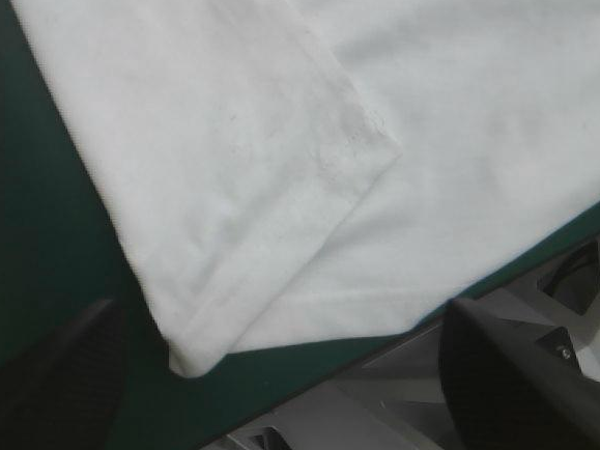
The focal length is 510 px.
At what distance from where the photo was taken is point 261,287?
208mm

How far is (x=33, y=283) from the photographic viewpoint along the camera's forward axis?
0.19m

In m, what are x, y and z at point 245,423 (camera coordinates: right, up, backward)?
(-0.023, -0.082, -0.216)

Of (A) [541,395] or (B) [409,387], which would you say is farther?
(B) [409,387]

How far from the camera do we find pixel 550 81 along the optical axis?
25.5cm

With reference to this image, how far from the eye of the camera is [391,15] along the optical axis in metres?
0.22

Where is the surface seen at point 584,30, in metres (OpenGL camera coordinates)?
(0.142, 0.097, -0.259)

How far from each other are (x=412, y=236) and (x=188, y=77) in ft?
0.39

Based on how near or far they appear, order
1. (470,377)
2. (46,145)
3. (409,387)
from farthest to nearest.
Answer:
1. (409,387)
2. (46,145)
3. (470,377)

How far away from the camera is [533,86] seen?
252 millimetres

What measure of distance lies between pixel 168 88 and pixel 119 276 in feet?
0.25

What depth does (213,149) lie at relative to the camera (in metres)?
0.20

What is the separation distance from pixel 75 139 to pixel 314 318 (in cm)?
11.9

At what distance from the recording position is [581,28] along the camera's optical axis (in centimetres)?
25.8

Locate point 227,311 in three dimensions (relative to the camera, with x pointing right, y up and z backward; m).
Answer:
(-0.028, -0.034, -0.201)

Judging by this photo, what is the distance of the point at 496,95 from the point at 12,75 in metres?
0.21

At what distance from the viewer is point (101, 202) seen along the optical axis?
19.4 centimetres

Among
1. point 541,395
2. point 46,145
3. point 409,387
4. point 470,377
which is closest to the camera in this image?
point 541,395

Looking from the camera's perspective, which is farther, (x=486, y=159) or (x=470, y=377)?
(x=486, y=159)

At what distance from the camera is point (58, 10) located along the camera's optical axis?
184 mm

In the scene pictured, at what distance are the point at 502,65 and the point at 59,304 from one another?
22.0cm

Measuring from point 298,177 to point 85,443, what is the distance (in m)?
0.14

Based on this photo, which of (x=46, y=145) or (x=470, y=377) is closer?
(x=470, y=377)
